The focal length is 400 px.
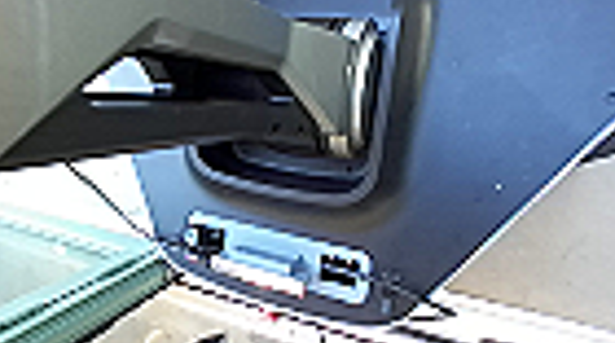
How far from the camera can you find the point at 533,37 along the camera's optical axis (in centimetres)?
34.7

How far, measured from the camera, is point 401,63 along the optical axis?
37.3 cm

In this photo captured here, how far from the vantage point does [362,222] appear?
0.40 m

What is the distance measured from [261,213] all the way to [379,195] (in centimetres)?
13.9

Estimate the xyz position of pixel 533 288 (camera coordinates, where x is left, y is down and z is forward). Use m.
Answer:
(-0.347, 0.179, 0.620)

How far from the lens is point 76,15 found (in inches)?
4.50

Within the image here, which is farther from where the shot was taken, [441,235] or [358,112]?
[441,235]

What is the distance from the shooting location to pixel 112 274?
0.82 metres

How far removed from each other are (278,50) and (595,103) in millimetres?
274

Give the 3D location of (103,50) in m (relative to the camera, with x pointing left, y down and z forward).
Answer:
(0.066, -0.039, 0.125)

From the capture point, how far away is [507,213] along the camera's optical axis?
0.36 meters

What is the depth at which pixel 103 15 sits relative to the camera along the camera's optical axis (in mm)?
122

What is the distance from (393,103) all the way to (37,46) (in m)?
0.32

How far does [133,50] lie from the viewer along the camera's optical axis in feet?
0.45

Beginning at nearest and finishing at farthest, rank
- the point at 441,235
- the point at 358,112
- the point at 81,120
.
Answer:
the point at 81,120
the point at 358,112
the point at 441,235

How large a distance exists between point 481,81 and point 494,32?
0.04 metres

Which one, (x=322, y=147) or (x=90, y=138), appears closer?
(x=90, y=138)

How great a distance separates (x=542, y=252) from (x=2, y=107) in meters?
0.68

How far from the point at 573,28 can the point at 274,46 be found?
0.27 meters

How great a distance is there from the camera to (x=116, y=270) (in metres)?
0.84

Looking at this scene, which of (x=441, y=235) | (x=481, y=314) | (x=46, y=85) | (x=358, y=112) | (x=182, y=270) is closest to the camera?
(x=46, y=85)

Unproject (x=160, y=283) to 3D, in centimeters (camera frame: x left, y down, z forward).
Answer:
(33.7, 25.7, 90.6)

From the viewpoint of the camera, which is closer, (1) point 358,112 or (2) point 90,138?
(2) point 90,138
